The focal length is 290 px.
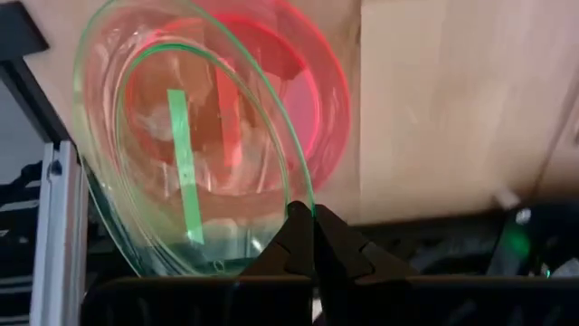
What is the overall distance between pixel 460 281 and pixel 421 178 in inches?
7.96

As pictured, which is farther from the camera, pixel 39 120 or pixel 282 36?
pixel 39 120

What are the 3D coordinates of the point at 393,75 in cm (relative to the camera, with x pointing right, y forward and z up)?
(6.4, 17.8, 5.4)

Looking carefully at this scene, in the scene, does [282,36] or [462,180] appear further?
[462,180]

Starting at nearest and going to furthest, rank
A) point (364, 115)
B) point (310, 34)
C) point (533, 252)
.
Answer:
point (310, 34) < point (364, 115) < point (533, 252)

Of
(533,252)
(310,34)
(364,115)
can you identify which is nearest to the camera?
(310,34)

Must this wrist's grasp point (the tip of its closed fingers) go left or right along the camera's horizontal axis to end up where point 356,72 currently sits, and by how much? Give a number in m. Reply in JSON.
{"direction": "right", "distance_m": 0.030}

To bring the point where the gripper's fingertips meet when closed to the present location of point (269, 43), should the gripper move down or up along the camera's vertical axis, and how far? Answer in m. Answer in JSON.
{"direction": "up", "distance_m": 0.088}

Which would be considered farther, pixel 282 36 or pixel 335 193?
pixel 335 193

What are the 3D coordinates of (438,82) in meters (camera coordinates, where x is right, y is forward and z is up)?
(0.092, 0.180, 0.051)

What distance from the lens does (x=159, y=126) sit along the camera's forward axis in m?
0.182

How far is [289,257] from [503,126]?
0.662 feet

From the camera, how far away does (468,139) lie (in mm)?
203

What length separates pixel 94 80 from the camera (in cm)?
17.6

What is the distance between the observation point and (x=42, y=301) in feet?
0.616

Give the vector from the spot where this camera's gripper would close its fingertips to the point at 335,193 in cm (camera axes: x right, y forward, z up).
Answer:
(2.5, 12.1, -0.4)

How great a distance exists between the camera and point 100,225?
0.235 m

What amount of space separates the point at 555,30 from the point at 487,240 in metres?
0.152

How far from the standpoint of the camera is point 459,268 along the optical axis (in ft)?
0.794

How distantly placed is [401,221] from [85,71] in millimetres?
250

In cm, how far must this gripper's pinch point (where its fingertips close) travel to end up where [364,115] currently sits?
10.5

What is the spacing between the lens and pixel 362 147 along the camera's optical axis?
207 millimetres

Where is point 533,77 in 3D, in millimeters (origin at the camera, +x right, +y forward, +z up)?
(150, 178, 53)

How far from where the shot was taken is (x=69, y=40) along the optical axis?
0.547 feet

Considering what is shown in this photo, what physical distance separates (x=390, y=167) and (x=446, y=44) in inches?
3.47

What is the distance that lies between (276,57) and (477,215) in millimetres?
205

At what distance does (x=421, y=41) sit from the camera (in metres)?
0.167
